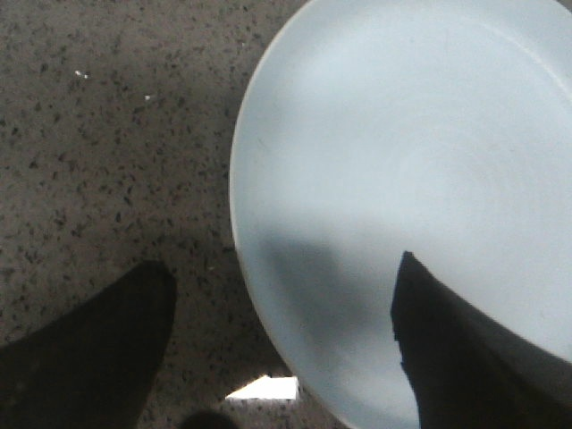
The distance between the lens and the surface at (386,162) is 18 centimetres.
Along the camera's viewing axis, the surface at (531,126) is 20 centimetres out.
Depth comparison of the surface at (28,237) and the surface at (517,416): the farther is the surface at (28,237).
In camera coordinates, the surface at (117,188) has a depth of 16 centimetres.
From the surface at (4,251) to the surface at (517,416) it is 15 centimetres.
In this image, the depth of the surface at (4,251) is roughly 15 centimetres.
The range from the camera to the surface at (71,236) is 15 centimetres.
